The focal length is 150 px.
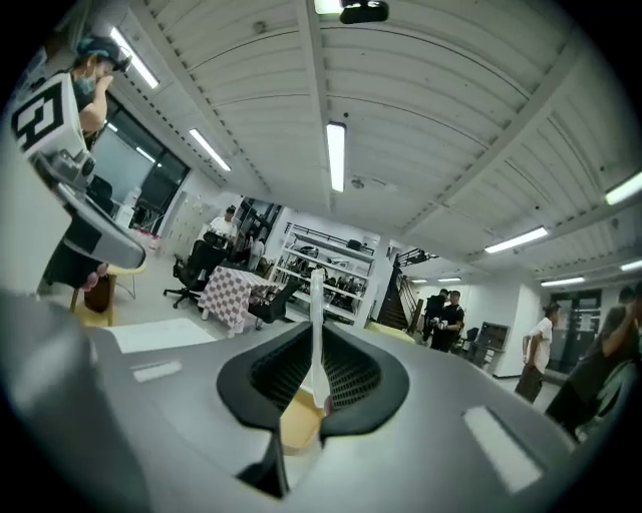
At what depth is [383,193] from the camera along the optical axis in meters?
2.626

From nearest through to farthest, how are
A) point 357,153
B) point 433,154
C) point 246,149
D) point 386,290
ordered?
point 433,154, point 357,153, point 246,149, point 386,290

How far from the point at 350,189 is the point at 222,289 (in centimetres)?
280.9

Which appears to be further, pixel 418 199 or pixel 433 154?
pixel 418 199

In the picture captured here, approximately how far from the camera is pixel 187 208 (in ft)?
11.034

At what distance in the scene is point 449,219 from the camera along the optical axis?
2.402 metres

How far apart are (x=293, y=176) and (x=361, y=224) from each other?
6.668 feet

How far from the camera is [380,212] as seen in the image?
10.751 feet

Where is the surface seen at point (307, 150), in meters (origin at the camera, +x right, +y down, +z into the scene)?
(-0.220, -1.684, 2.246)

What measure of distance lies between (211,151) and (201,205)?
2023 mm

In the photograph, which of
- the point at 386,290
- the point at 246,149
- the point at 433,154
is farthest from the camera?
the point at 386,290

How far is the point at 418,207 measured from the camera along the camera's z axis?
2551mm

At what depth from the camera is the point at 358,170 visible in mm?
2314

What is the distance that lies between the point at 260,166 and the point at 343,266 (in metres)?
2.954

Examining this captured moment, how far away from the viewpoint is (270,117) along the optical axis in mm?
1732

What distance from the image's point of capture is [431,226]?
2.918 metres

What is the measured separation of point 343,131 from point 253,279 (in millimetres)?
2163

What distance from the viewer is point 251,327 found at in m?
2.149

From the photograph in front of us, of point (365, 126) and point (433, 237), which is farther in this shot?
point (433, 237)

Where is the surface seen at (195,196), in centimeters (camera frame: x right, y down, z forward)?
(-358.4, -157.8, 346.8)

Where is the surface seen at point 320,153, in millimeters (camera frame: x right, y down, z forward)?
(-3, -1447, 2008)

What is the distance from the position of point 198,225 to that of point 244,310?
3927 millimetres
